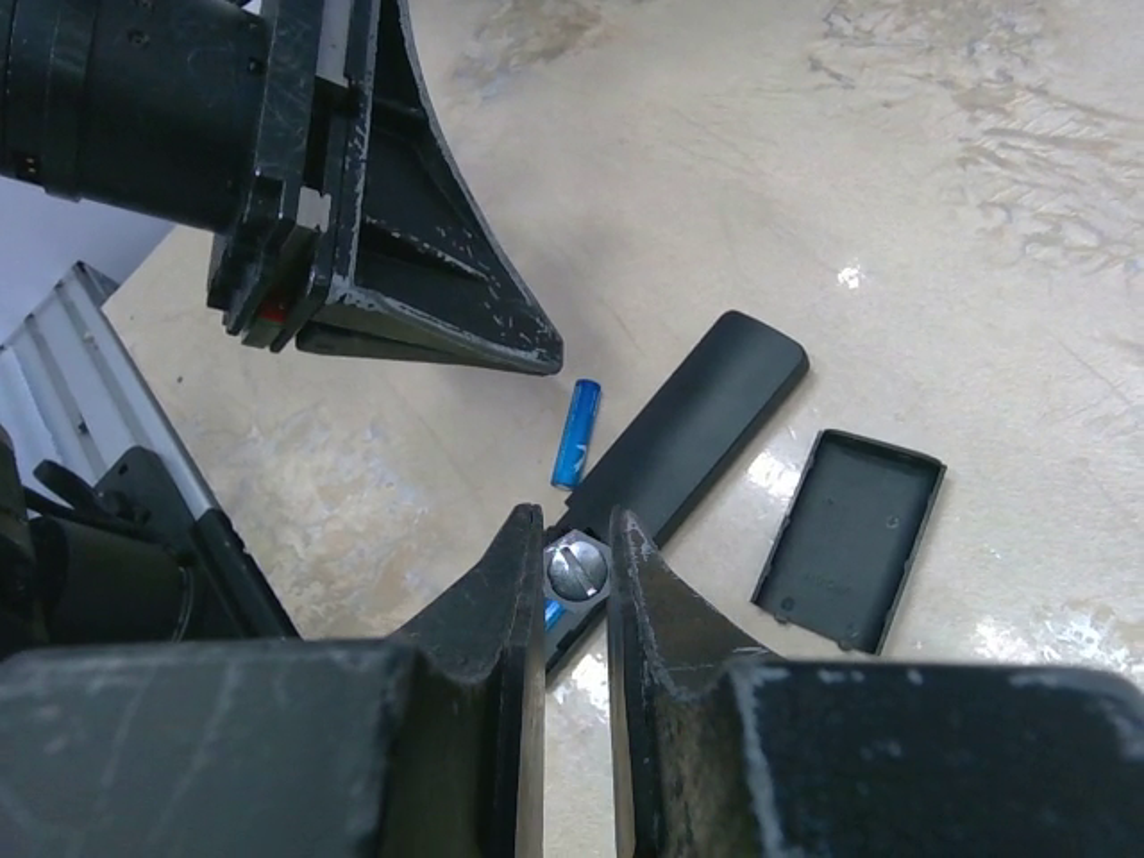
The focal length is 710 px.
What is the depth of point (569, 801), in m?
0.22
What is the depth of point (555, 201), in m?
0.33
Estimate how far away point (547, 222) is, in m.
0.33
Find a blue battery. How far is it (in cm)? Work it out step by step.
Location: (585, 397)
Opposite edges: (564, 489), (590, 381)
Apparent size = sqrt((590 - 564)**2 + (489 - 381)**2) = 111 px
Physical size ~ 4.5 cm
Depth = focal length * physical size / apparent size = 710 * 4.5 / 111 = 28.8 cm
